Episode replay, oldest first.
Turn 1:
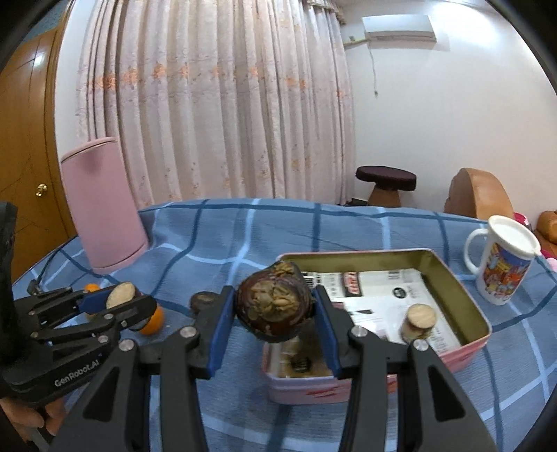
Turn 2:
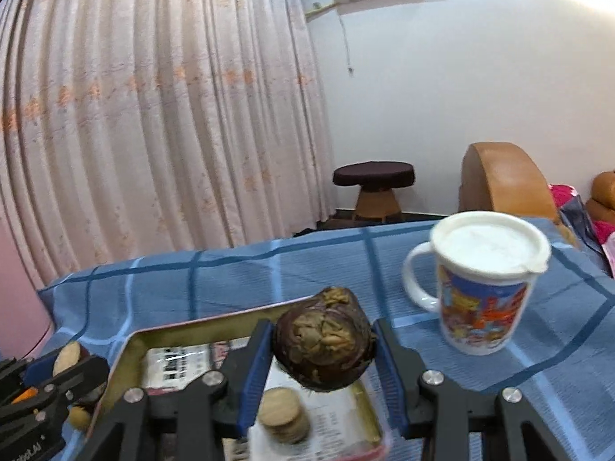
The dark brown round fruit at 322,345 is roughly four centimetres across.
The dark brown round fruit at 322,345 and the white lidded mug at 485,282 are twelve centimetres apart.
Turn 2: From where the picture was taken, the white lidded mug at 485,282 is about sixteen centimetres away.
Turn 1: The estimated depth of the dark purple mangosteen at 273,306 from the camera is ten centimetres.
